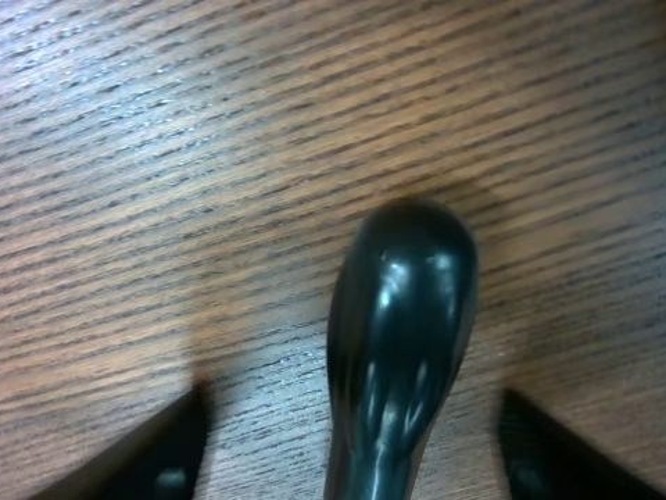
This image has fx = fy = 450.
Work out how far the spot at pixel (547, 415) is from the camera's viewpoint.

76mm

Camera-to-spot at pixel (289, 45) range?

69mm

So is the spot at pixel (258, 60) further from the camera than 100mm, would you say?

no

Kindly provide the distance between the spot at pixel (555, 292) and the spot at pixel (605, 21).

46mm

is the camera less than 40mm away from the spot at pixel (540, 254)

no

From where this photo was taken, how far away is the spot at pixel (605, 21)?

65mm

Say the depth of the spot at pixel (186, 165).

78mm

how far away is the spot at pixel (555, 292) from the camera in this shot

83mm

